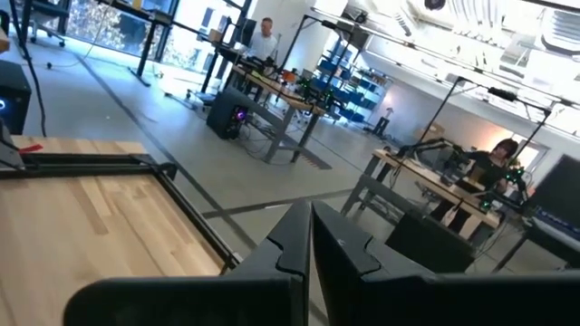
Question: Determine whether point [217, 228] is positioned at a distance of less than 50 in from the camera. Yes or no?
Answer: no

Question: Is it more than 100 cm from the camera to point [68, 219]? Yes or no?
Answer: no

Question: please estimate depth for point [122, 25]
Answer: 410.7 cm

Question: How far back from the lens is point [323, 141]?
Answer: 492.1 cm

